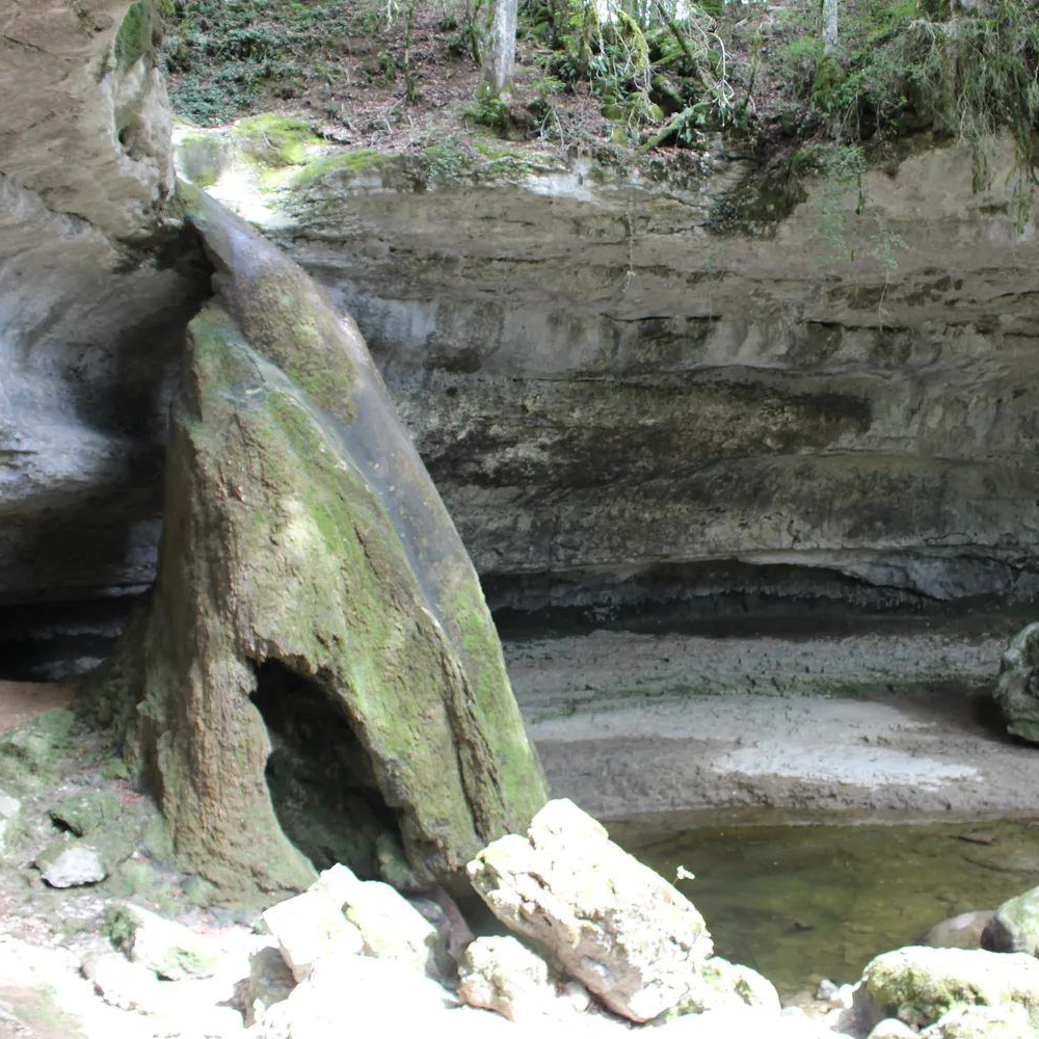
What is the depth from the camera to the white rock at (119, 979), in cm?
418.4
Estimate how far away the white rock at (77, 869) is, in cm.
478.5
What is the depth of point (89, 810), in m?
5.043
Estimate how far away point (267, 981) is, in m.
4.180
